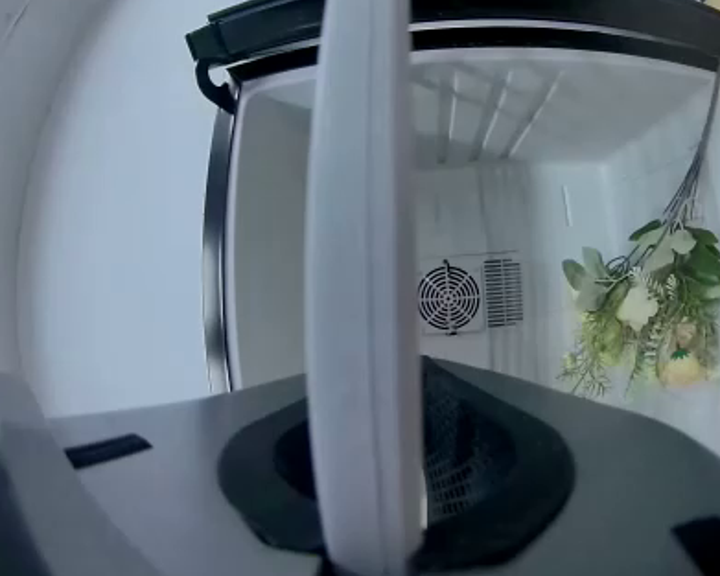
Q1. How much farther than the spot at pixel column 652, row 356 is the spot at pixel column 448, row 313 from the camera?
A1. 18.9 cm

Q2. How much farther than the shelf near column 360, row 223 is the spot at pixel column 232, row 188 from the camera?
A2. 11.4 cm

Q3. How much farther than the spot at pixel column 638, row 394 is the spot at pixel column 450, row 302 from the camera?
A3. 17.0 cm

Q4. How much farther than the spot at pixel column 615, row 34 is the spot at pixel column 593, row 391 from the camera?
A4. 12.4 cm

Q5. In the actual world, the shelf near column 360, row 223 is how far from the spot at pixel column 638, row 394?
A5. 29.3 cm

